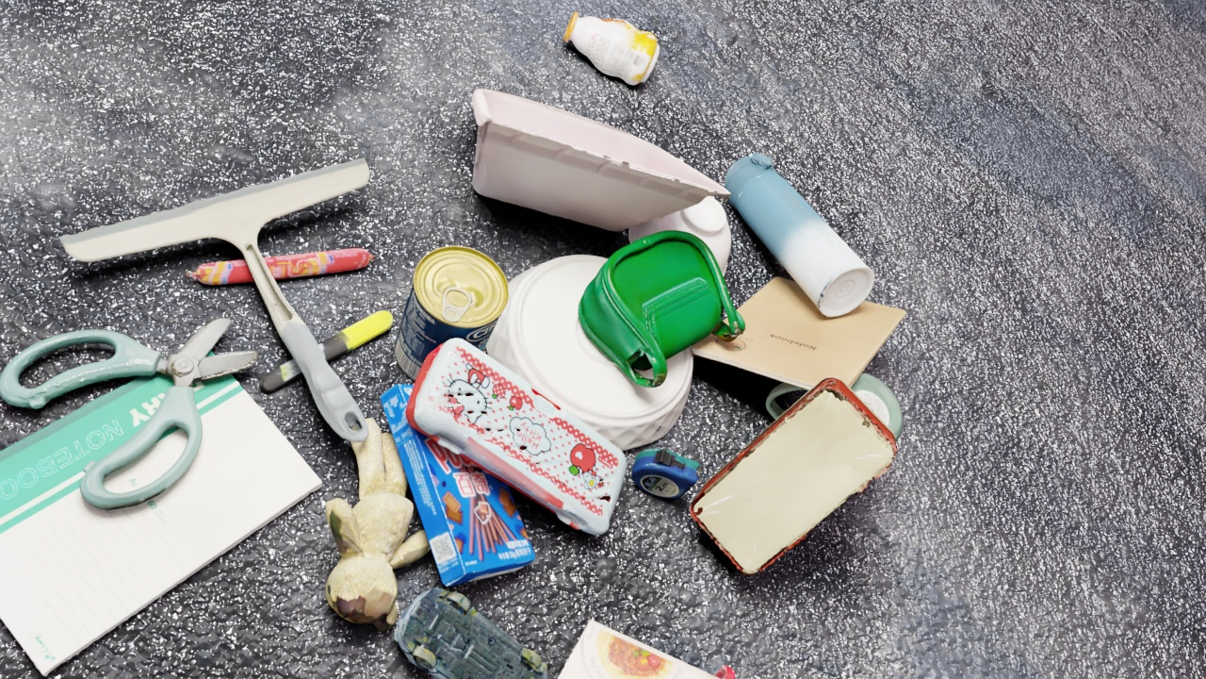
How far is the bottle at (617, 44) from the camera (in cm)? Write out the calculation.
Opposite edges: (566, 26), (655, 64)
True size ≈ 11.2 cm
Apparent size = √((655 − 566)² + (64 − 26)²) = 97 px
Focal length ≈ 860 px
Distance from the camera = focal length × true size / apparent size = 860 × 11.2 / 97 = 99.3 cm
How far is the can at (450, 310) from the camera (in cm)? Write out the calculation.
Opposite edges: (485, 254), (410, 377)
True size ≈ 12.0 cm
Apparent size = √((485 − 410)² + (377 − 254)²) = 144 px
Distance from the camera = focal length × true size / apparent size = 860 × 12.0 / 144 = 71.7 cm
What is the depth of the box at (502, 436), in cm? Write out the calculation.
Opposite edges: (420, 370), (619, 494)
True size ≈ 18.7 cm
Apparent size = √((619 − 420)² + (494 − 370)²) = 234 px
Distance from the camera = focal length × true size / apparent size = 860 × 18.7 / 234 = 68.7 cm
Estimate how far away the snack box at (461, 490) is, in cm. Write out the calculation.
Opposite edges: (411, 384), (479, 579)
True size ≈ 16.2 cm
Apparent size = √((479 − 411)² + (579 − 384)²) = 207 px
Distance from the camera = focal length × true size / apparent size = 860 × 16.2 / 207 = 67.3 cm
